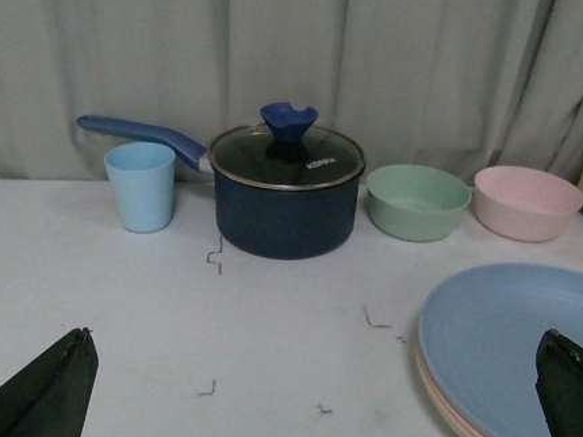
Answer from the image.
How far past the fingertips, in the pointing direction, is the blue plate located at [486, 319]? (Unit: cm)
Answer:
about 28.8 cm
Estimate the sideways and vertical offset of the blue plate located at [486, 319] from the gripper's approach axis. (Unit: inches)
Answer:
right by 7.7 in and down by 9.6 in
